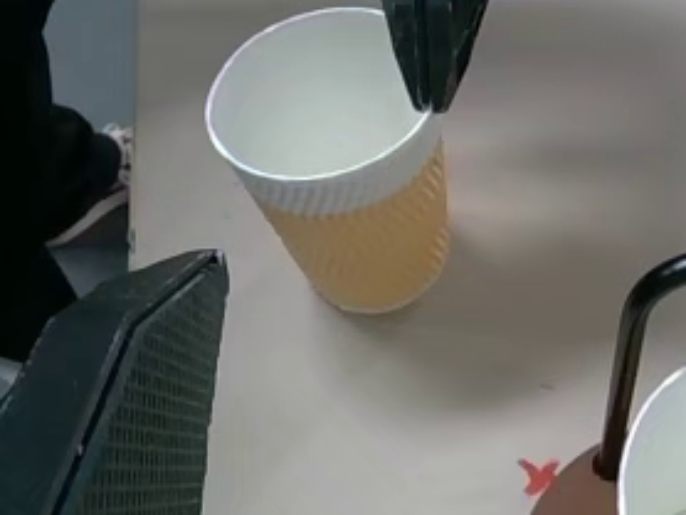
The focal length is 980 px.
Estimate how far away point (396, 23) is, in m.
0.273
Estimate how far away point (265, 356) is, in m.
0.338
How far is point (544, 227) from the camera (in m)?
0.358
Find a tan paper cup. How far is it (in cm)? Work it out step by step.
Location: (314, 124)
Edge pixels: (271, 27), (412, 298)
Span in pixels = sqrt((412 - 271)^2 + (298 - 27)^2) = 305 px
Real span ≈ 10.5 cm
Depth = focal length * real span / span in pixels = 980 * 10.5 / 305 = 33.7 cm
